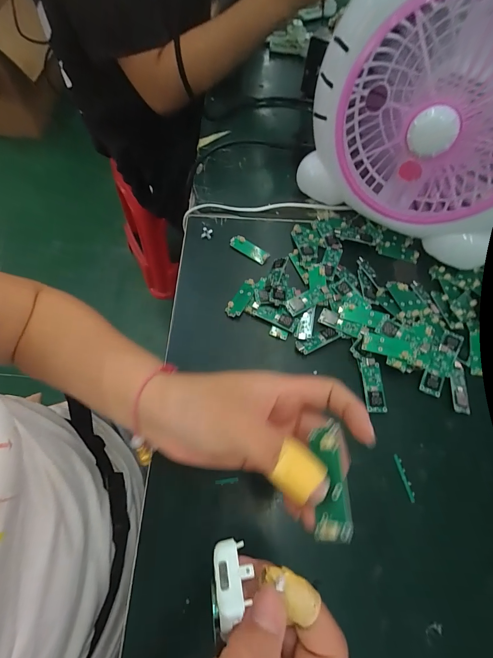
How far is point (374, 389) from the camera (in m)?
0.287
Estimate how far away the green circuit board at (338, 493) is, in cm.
14.3
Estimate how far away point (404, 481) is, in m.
0.257
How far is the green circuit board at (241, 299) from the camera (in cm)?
33.2
